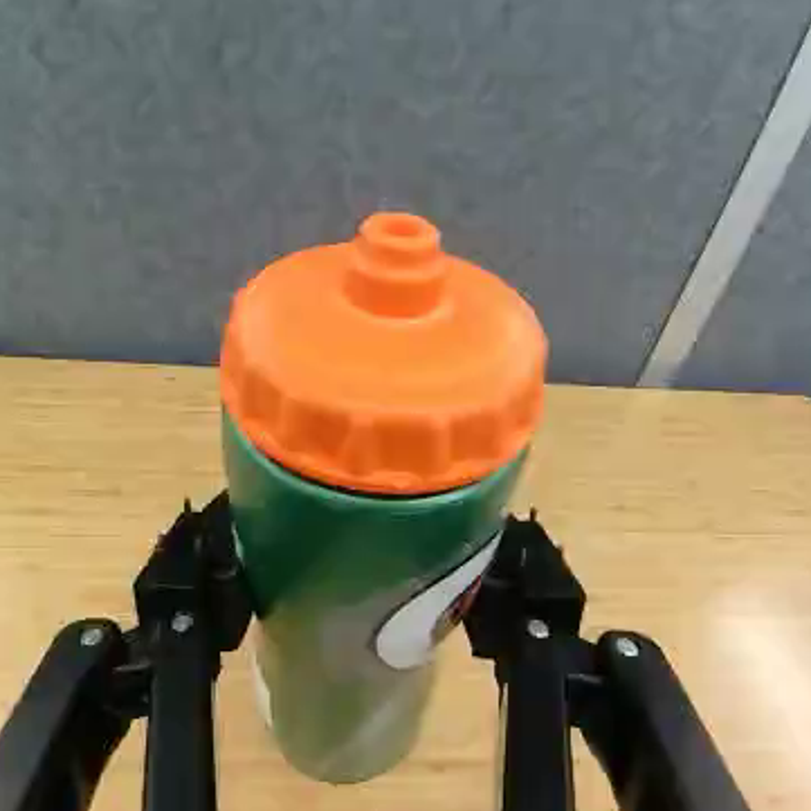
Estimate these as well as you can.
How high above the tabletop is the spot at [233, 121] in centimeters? Approx. 22.6 cm
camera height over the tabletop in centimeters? Approx. 32.6 cm
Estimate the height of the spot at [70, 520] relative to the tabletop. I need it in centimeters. Approx. 0.0 cm
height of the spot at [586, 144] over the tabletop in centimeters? Approx. 23.1 cm
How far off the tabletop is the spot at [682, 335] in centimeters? Approx. 5.4 cm
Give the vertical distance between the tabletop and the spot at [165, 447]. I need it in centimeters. Approx. 0.0 cm
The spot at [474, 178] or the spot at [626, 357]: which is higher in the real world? The spot at [474, 178]
